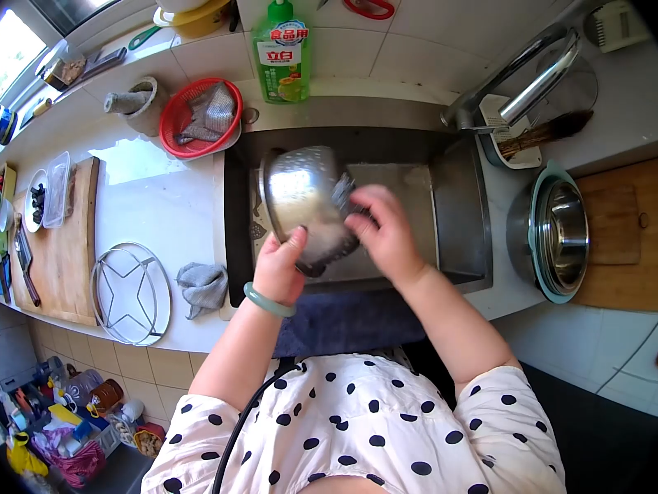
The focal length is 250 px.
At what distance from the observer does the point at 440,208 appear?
67.8cm

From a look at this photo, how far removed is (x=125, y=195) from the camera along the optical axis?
41.1 centimetres

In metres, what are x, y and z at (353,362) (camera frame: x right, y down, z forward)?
(0.036, 0.169, 0.343)

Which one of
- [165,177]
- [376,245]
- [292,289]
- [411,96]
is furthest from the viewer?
[411,96]

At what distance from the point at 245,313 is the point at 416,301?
211mm

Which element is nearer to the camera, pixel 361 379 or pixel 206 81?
pixel 361 379

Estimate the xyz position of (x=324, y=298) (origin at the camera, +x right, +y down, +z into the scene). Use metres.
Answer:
(-0.007, 0.089, 0.438)

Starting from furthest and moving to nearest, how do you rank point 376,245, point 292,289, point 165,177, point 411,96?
1. point 411,96
2. point 165,177
3. point 292,289
4. point 376,245

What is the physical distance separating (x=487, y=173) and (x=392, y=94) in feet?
0.942

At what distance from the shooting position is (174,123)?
401mm

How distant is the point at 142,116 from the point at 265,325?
427 mm

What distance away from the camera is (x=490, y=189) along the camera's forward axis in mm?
496

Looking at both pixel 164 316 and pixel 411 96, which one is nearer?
pixel 164 316

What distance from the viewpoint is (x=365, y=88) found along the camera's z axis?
479 millimetres

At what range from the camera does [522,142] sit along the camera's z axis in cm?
41.2

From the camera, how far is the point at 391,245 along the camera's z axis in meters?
0.280

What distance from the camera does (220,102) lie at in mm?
375

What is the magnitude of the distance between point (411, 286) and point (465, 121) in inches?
14.52

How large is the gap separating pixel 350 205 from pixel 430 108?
0.437m

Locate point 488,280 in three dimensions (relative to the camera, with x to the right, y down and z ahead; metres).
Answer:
(0.366, 0.079, 0.496)

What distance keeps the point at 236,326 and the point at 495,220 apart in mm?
562

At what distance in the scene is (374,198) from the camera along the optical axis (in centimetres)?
28.0

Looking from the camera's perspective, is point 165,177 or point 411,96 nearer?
point 165,177
